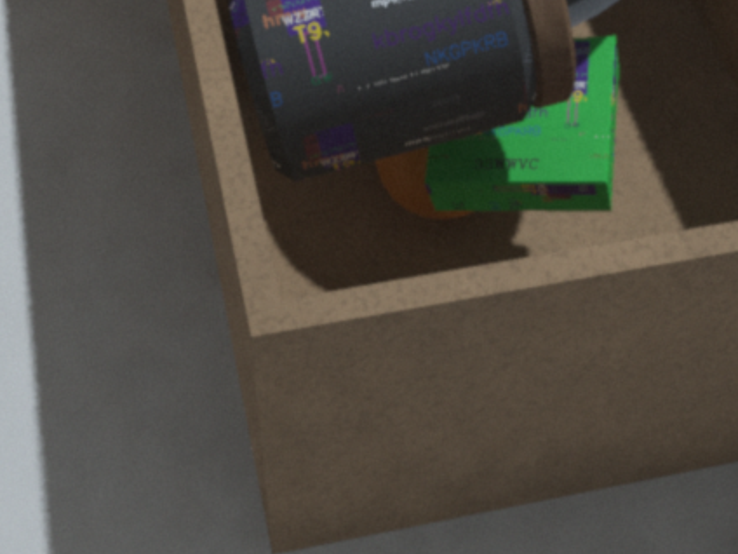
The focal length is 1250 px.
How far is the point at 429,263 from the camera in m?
0.601

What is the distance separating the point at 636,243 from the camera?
403mm

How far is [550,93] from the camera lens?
455mm

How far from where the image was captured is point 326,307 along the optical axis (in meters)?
0.386

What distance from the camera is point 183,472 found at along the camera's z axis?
0.539 metres
